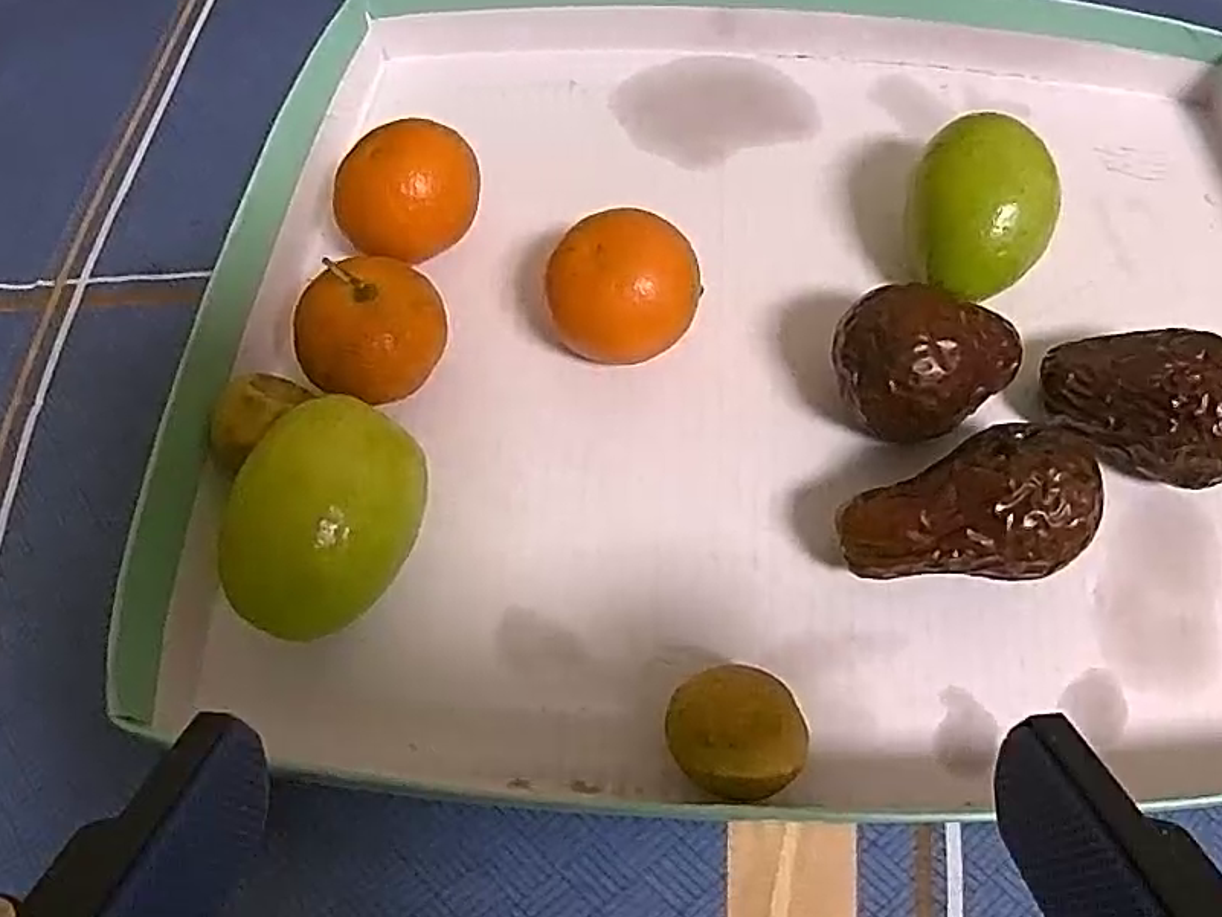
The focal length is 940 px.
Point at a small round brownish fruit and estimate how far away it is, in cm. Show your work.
Position in the image: (737, 731)
Edge pixels: (675, 765), (798, 703)
Size in pixels = √((798 − 675)² + (765 − 703)²) = 138 px
Real size ≈ 2.5 cm
Distance = focal length × real size / size in pixels = 940 × 2.5 / 138 = 17.0 cm
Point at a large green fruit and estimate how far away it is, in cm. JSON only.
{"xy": [321, 518], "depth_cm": 16.9}
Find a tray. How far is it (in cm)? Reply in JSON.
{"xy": [783, 3], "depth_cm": 25.7}
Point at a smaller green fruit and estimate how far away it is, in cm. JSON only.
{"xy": [984, 205], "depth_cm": 20.0}
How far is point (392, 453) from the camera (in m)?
0.178
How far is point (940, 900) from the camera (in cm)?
16.1
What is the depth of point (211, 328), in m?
0.203
